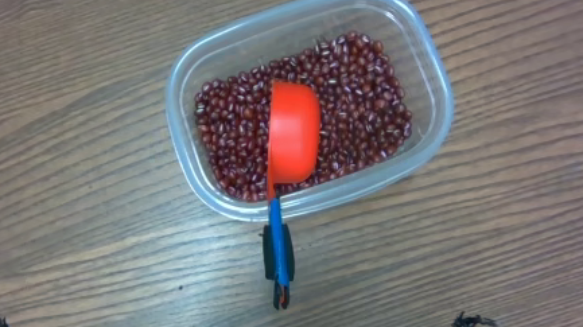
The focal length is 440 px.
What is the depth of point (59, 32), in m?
0.347
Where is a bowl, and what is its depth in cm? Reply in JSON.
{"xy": [269, 35], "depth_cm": 27.1}
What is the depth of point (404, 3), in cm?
25.1
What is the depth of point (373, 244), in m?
0.310
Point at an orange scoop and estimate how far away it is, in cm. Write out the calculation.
Location: (294, 117)
Opposite edges: (292, 182), (296, 83)
Size in the image = √((296 - 292)² + (182 - 83)²) = 99 px
Real size ≈ 5.8 cm
Distance from the camera = focal length × real size / size in the image = 440 × 5.8 / 99 = 25.8 cm
